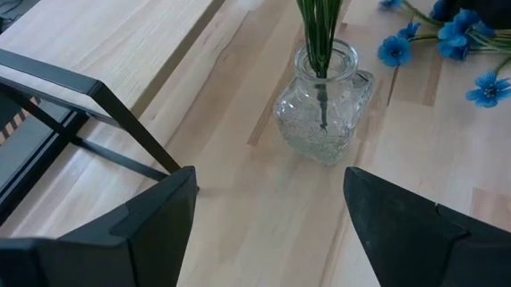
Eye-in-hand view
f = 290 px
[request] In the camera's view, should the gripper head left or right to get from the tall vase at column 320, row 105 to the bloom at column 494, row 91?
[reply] Right.
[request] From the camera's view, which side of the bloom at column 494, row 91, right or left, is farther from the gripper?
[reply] Right.
